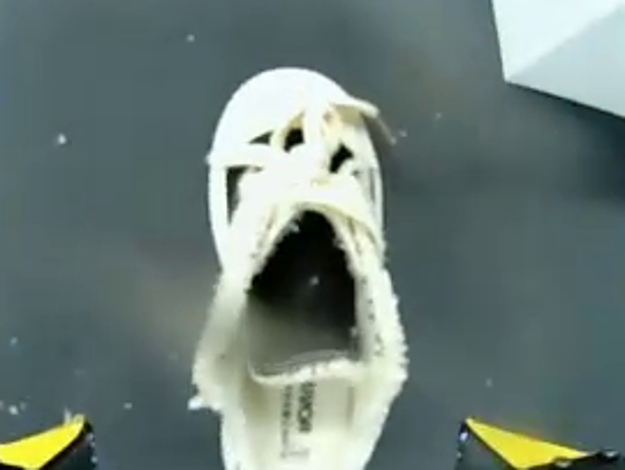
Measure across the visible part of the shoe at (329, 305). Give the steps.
Physical size ~ 7.7 cm
Edges: (215, 297), (396, 310)
Size in the image = sqrt((396 - 215)**2 + (310 - 297)**2) = 181 px
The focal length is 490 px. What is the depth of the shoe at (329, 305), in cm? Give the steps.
Depth = focal length * physical size / size in the image = 490 * 7.7 / 181 = 20.8 cm
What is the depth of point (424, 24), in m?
0.322
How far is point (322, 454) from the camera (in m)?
0.280
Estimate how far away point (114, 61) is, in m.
0.288
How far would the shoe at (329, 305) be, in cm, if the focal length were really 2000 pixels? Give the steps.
Depth = focal length * physical size / size in the image = 2000 * 7.7 / 181 = 85.1 cm
